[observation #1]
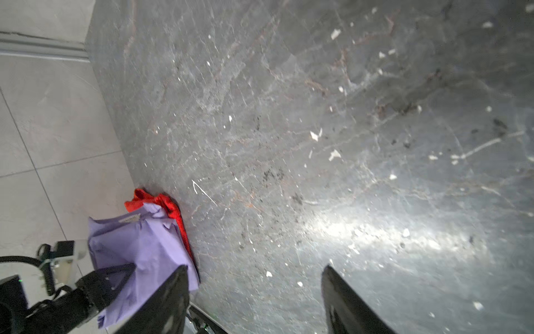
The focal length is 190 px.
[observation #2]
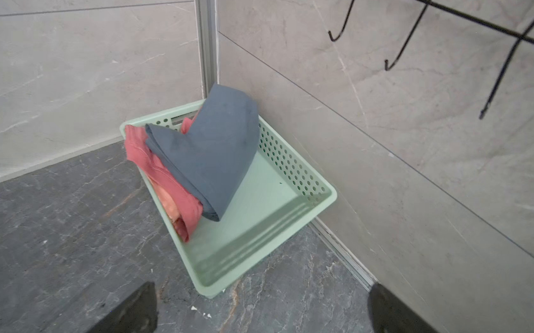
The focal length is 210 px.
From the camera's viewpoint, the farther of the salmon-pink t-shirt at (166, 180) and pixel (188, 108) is pixel (188, 108).
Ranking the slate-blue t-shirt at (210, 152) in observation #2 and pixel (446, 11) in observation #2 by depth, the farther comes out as the slate-blue t-shirt at (210, 152) in observation #2.
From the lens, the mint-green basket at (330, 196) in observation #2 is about 356 millimetres away.
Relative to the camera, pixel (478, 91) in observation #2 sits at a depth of 213 millimetres.
